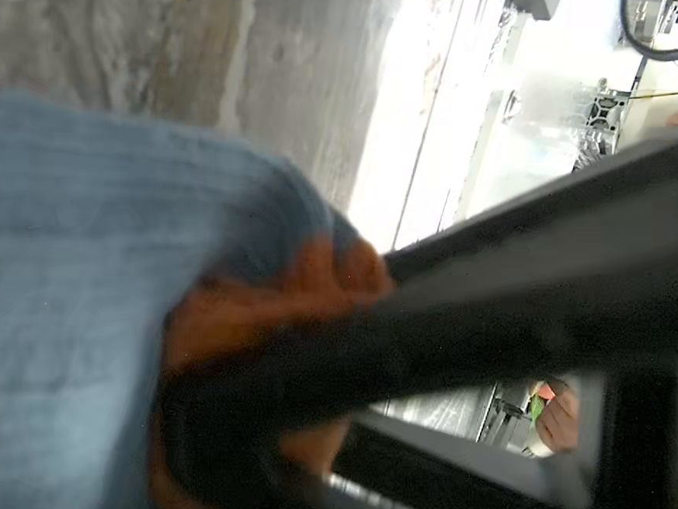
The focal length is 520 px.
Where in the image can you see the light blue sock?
(8, 329)

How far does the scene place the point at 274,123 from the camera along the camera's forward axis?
8.8 centimetres

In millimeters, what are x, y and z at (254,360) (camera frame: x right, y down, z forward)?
(-11, 13, 67)

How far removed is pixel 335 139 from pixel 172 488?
71 millimetres

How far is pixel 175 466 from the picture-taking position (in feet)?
0.238

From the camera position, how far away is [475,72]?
18.8 cm

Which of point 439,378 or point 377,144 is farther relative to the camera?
point 377,144

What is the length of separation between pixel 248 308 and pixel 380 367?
18mm

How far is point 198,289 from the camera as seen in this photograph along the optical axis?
0.236 feet

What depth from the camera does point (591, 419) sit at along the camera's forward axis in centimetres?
9.3

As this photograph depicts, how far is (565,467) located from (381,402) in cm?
4.9

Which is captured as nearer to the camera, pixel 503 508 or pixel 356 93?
pixel 503 508

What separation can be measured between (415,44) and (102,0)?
0.321ft

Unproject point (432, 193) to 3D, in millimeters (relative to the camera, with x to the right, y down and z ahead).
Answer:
(29, -20, 189)

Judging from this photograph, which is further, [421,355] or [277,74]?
[277,74]

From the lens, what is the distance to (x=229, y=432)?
2.69 inches

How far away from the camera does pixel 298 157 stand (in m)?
0.100

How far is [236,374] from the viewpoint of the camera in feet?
0.219
